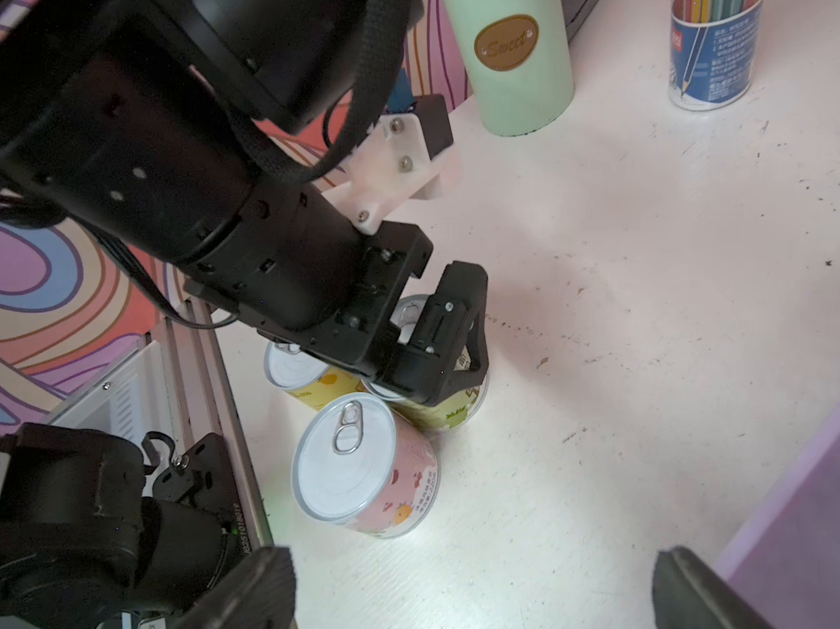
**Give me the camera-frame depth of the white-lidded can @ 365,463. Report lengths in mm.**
249 mm

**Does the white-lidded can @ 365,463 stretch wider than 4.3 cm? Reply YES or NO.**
YES

